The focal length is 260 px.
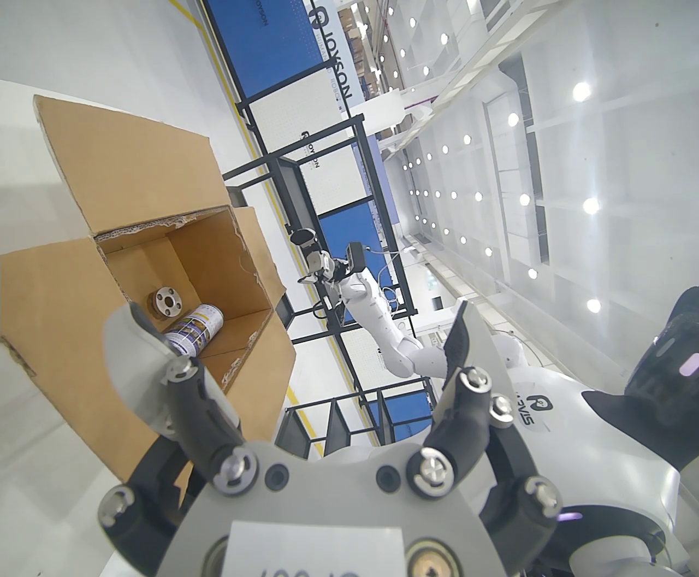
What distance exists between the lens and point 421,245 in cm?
645.3

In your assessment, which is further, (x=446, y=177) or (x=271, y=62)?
(x=446, y=177)

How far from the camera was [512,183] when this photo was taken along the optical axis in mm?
4507

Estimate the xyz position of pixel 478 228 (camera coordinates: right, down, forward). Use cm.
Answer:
(315.2, -141.2, 562.9)

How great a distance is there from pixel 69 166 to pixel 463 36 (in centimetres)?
567.7

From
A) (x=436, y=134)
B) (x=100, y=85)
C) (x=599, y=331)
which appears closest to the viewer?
(x=100, y=85)

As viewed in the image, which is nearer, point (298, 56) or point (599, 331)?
point (298, 56)

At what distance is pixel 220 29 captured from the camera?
253.5 centimetres

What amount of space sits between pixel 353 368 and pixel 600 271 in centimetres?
403.3

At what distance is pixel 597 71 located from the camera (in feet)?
9.238

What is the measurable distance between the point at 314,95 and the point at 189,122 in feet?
4.710

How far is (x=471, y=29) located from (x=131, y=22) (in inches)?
181.07

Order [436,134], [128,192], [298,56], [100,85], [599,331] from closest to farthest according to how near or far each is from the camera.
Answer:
1. [128,192]
2. [100,85]
3. [298,56]
4. [599,331]
5. [436,134]

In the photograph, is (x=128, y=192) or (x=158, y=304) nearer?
(x=128, y=192)

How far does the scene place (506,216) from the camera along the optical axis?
4.864 metres

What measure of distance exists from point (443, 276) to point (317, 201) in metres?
4.175

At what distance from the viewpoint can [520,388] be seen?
0.420 meters

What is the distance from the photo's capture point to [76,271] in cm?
19.9

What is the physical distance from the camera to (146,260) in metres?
0.459

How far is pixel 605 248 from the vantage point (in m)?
3.567

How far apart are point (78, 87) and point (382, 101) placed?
13.837ft

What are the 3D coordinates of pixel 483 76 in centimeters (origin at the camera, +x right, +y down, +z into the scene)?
(249.9, -362.2, 410.6)

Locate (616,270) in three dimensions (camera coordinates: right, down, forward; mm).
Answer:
(4111, -338, 3526)
